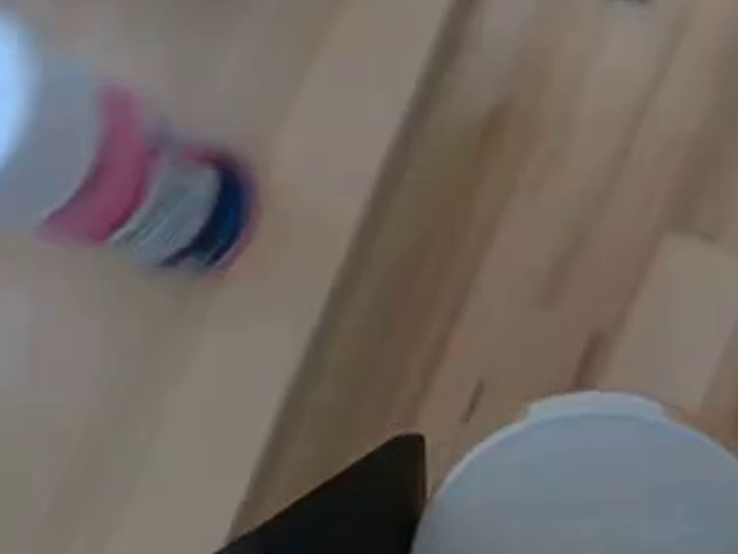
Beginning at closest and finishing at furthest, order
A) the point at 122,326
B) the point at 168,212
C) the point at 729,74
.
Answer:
the point at 168,212 → the point at 122,326 → the point at 729,74

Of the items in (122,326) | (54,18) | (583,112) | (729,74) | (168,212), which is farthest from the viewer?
(583,112)

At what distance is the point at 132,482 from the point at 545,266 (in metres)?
0.189

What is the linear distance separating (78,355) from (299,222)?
3.15 inches

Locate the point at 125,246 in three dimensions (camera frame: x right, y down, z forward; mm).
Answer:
(-59, -7, 212)

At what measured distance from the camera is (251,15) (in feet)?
0.787

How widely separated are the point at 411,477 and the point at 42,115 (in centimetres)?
12.3

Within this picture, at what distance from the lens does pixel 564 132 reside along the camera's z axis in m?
0.348

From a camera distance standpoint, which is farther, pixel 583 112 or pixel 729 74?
pixel 583 112

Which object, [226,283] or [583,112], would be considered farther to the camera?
[583,112]

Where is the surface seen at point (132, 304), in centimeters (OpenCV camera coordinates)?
(-6.6, 0.9, 24.3)

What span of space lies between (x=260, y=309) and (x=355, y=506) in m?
0.146

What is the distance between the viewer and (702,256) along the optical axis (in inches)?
12.26

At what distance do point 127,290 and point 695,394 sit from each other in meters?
0.214

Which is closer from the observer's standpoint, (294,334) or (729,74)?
(294,334)

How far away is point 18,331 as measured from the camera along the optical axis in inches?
10.24

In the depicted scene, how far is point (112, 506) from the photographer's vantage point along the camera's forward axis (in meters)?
0.235

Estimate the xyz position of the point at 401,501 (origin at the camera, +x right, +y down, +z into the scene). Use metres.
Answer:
(0.004, 0.026, 0.089)

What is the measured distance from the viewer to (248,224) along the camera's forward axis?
0.229m

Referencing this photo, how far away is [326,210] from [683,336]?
0.172 metres

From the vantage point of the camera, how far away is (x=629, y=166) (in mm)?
332

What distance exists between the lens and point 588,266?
33.2 cm

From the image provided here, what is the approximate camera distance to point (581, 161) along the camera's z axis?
0.342 m
